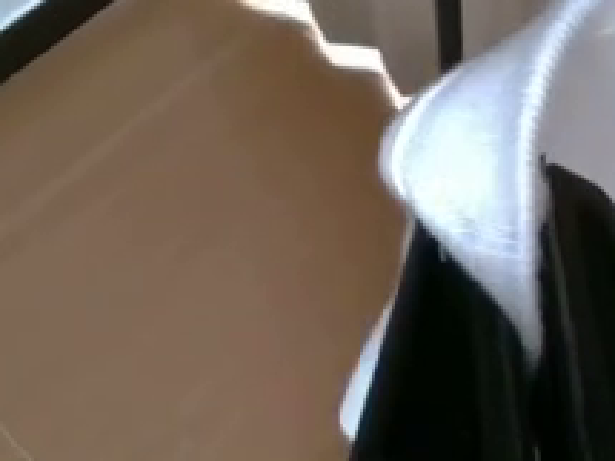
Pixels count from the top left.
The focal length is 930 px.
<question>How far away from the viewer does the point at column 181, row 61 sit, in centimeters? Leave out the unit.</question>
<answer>178.2</answer>
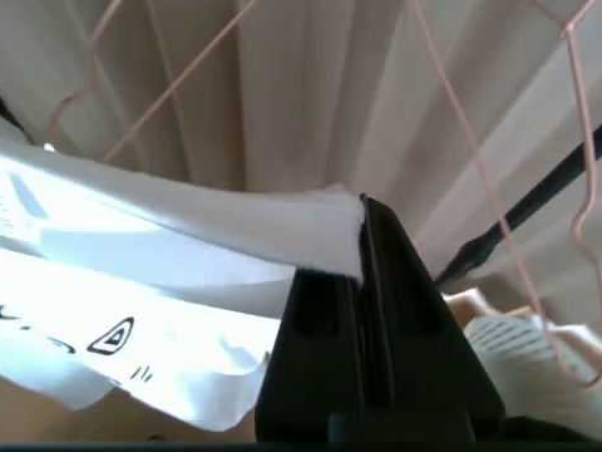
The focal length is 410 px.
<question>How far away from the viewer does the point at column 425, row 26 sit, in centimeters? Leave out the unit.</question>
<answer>53.4</answer>
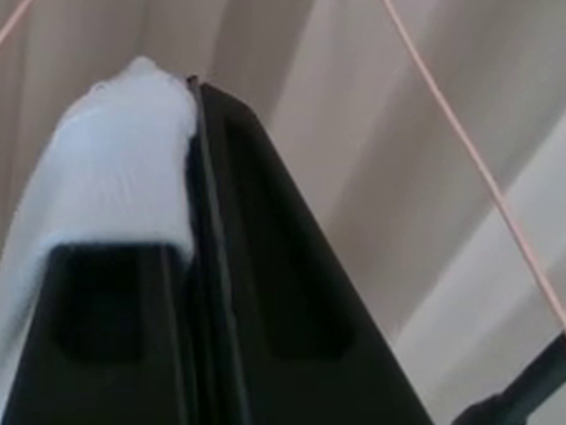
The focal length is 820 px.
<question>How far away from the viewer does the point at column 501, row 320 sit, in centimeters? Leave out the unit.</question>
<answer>96.6</answer>
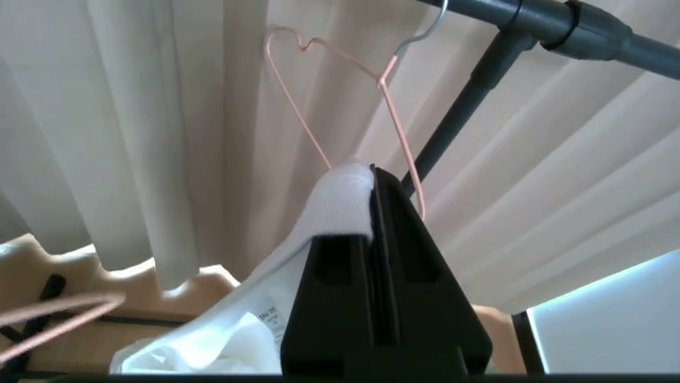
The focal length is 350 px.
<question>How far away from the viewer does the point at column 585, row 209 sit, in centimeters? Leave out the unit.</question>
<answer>86.7</answer>
